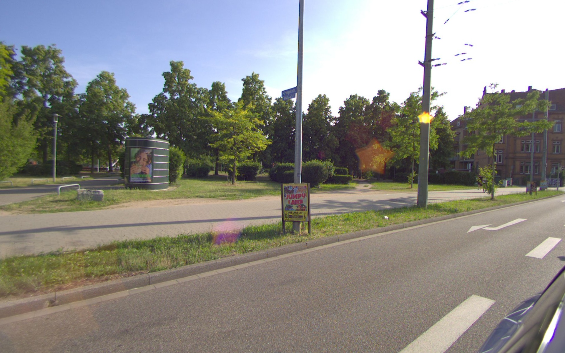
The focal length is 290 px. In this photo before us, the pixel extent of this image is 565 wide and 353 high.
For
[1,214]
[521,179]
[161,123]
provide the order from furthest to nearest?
[521,179], [161,123], [1,214]

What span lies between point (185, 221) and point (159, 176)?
30.3 feet

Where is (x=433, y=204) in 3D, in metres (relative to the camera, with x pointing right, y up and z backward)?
(7.02, -1.37, -13.30)

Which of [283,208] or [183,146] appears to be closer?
[283,208]

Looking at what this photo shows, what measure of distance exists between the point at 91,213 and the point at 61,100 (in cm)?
3746

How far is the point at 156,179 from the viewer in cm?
1569

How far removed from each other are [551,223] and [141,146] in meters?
17.2

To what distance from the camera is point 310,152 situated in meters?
47.8

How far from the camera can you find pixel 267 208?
33.7ft

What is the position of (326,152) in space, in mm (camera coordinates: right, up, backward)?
(6392, 2721, -39230)

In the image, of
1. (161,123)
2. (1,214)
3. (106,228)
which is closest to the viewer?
(106,228)

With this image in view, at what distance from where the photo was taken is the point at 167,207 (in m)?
9.69

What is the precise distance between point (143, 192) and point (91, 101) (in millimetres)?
27301

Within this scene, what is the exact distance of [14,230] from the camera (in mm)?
6048

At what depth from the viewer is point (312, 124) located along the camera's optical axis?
141ft

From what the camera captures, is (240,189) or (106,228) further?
(240,189)

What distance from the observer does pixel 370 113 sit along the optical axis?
44.3 metres

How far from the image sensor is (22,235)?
5652 mm

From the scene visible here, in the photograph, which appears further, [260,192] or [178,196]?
[260,192]

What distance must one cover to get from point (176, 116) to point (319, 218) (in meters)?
36.7

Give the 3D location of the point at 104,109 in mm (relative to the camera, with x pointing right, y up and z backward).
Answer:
(-21032, 7322, -35157)

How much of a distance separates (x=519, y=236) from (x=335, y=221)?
15.0 ft

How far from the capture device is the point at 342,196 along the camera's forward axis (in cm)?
1576
